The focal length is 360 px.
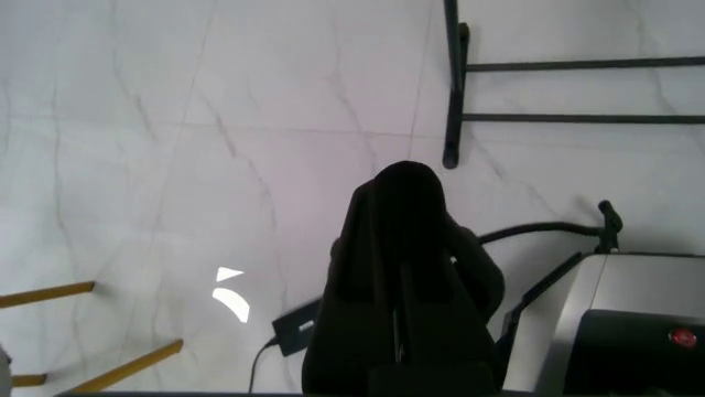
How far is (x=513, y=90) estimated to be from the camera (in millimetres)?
929

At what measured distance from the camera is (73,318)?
3.968ft

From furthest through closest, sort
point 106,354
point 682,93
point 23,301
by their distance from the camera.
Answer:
point 106,354, point 23,301, point 682,93

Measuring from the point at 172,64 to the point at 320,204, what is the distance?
0.78m

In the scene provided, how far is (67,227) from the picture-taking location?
1272 mm

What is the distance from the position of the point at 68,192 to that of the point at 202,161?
0.58 meters

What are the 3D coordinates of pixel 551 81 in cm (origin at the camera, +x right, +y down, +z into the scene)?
(51.3, -30.4, 90.8)

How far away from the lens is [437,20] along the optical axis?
3.387ft

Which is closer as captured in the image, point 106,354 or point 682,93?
point 682,93

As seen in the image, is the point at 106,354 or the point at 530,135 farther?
the point at 106,354

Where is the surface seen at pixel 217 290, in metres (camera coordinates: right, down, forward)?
(-0.391, 0.267, 1.050)

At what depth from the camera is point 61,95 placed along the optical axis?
1.41m

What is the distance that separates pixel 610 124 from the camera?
0.85 m

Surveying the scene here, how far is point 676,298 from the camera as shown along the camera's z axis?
0.54 meters

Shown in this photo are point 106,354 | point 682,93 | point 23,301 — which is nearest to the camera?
point 682,93

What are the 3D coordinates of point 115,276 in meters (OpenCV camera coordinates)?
(-0.779, 0.253, 1.171)

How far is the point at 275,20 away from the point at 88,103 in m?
0.80

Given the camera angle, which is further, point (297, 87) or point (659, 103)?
point (297, 87)

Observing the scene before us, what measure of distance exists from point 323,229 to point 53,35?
1486 mm

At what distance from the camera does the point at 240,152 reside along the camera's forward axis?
112.1 centimetres

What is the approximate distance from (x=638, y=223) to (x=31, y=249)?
1905 millimetres

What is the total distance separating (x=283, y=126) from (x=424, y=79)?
439mm

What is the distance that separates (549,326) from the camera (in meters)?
0.58
